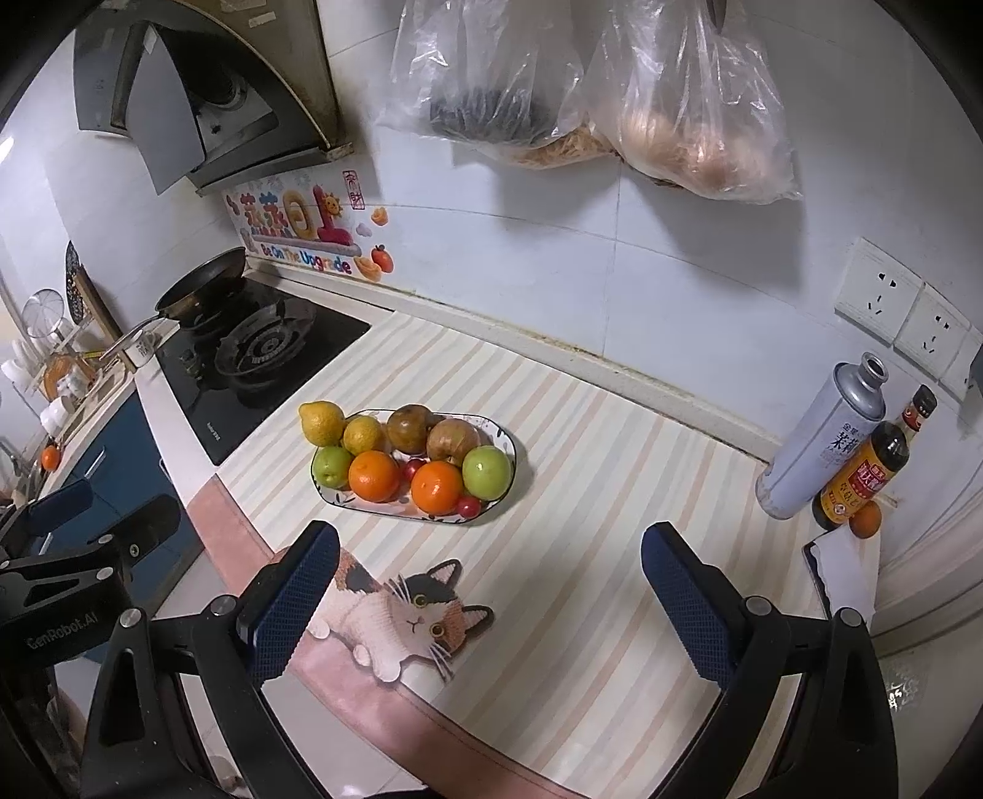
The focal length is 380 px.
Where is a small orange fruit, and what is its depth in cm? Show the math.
Location: (373, 472)
Edge pixels: (350, 464), (397, 488)
Size in the image = √((397 - 350)² + (488 - 464)²) = 53 px
Physical size ≈ 6.4 cm
Depth = focal length × physical size / size in the image = 380 × 6.4 / 53 = 45.9 cm
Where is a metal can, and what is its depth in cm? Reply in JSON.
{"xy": [800, 456], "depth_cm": 32.2}
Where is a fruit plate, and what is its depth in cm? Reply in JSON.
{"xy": [489, 431], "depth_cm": 50.0}
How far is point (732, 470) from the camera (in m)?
0.44
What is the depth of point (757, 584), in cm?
34.0
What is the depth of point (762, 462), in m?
0.44
